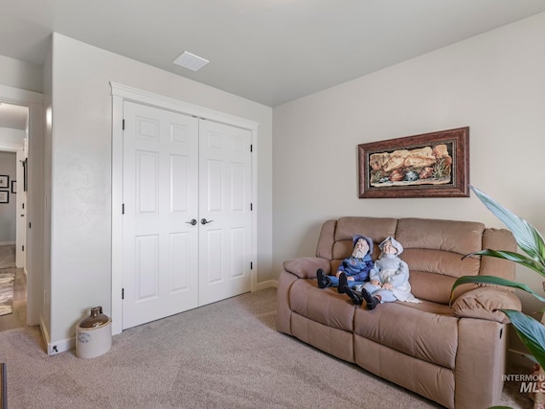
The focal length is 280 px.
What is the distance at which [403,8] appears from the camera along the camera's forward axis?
1.98 metres

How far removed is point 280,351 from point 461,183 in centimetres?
200

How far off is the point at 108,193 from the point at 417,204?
9.06 feet

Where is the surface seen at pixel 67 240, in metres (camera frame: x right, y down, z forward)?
(-1.63, 0.29, 2.21)

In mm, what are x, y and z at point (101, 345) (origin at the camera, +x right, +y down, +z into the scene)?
(-1310, 1075, 2130)

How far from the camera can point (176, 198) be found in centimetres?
295

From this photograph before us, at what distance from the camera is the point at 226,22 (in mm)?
2108

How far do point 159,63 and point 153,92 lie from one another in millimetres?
271

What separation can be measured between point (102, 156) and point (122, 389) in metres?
1.78

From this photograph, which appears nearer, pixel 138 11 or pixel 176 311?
pixel 138 11

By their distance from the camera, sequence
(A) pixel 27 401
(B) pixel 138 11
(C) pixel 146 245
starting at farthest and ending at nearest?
(C) pixel 146 245, (B) pixel 138 11, (A) pixel 27 401

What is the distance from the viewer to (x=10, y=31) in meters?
2.10

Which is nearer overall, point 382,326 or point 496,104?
point 382,326

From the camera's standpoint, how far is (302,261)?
103 inches

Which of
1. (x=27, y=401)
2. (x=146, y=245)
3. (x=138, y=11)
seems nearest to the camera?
(x=27, y=401)

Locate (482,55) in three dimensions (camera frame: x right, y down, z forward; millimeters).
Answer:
(1657, -1182, 2298)

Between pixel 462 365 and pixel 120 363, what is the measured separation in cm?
219

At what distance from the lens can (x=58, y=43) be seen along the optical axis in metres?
2.18

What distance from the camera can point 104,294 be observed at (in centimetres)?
242

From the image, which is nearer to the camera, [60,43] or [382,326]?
[382,326]

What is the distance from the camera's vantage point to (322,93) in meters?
3.38

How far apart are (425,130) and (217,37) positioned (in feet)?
6.48

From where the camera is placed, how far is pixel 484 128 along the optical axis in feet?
7.55
